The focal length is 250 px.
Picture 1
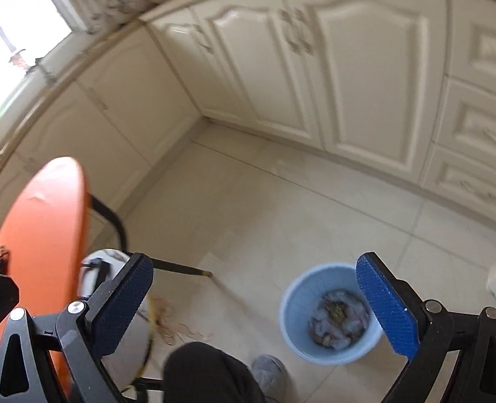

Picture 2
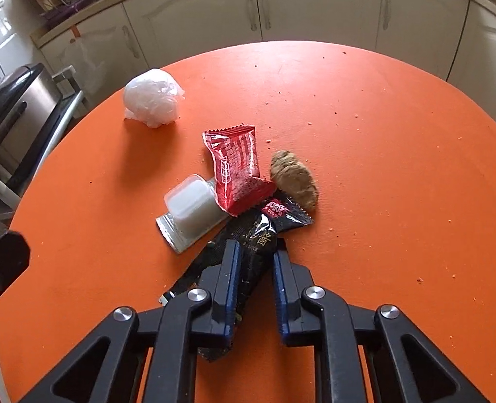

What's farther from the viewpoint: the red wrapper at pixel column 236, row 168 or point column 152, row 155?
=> Of the red wrapper at pixel column 236, row 168 and point column 152, row 155, the one farther from the camera is point column 152, row 155.
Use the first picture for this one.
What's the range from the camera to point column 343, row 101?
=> Point column 343, row 101 sits 679 mm from the camera.
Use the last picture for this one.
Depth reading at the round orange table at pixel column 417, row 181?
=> The depth at the round orange table at pixel column 417, row 181 is 140 mm.
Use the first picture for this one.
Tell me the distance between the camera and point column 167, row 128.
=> The depth at point column 167, row 128 is 1283 mm.
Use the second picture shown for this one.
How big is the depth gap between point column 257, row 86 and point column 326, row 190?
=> The distance from the camera to point column 257, row 86 exceeds that to point column 326, row 190 by 61 mm.
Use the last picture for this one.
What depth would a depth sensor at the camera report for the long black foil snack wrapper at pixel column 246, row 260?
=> The range from the camera to the long black foil snack wrapper at pixel column 246, row 260 is 118 mm.
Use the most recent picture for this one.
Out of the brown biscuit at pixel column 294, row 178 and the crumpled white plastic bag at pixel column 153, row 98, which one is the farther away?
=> Out of the brown biscuit at pixel column 294, row 178 and the crumpled white plastic bag at pixel column 153, row 98, the one further from the camera is the crumpled white plastic bag.
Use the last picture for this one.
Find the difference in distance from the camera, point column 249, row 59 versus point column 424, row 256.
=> The additional distance from the camera to point column 249, row 59, beyond point column 424, row 256, is 121 mm.
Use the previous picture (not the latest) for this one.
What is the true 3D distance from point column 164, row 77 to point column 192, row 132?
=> As the crow flies, point column 164, row 77 to point column 192, row 132 is 385 mm.
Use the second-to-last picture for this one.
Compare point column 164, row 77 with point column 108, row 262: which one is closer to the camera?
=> Point column 164, row 77 and point column 108, row 262 differ in depth, and the closer of them is point column 108, row 262.
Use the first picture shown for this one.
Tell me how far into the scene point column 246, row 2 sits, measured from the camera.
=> The camera sees point column 246, row 2 at a depth of 543 mm.
